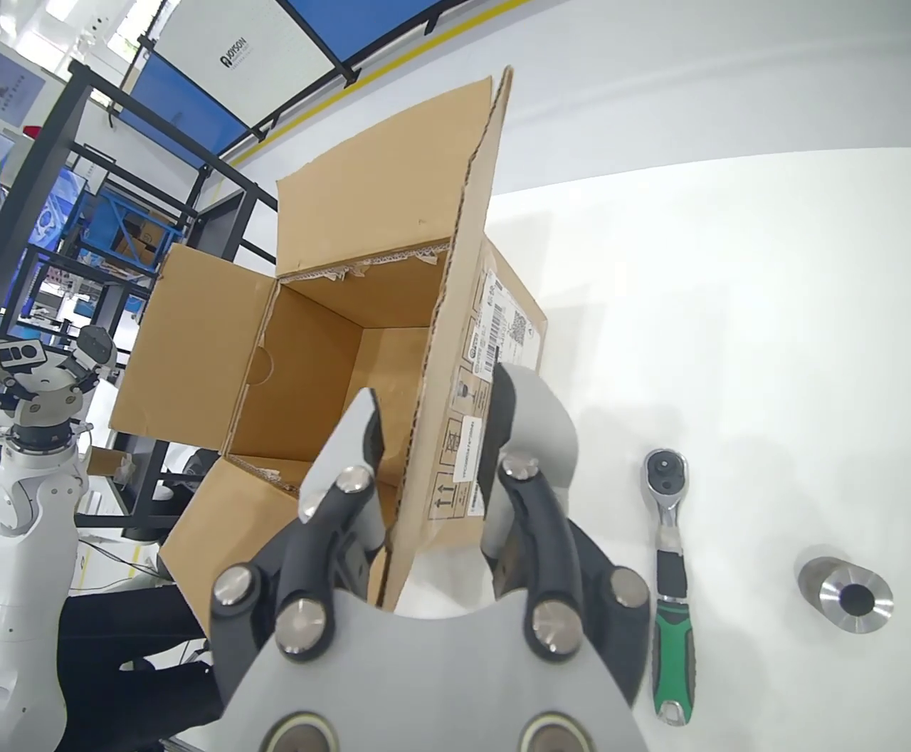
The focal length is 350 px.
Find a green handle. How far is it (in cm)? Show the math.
Location: (668, 568)
Edges: (663, 450), (676, 726)
Span in the image = sqrt((676 - 663)**2 + (726 - 450)**2) = 276 px
Physical span ~ 19.6 cm
Depth = focal length * physical span / span in the image = 350 * 19.6 / 276 = 24.9 cm
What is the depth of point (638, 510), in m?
0.291
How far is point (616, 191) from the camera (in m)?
0.377
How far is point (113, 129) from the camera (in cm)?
303.1
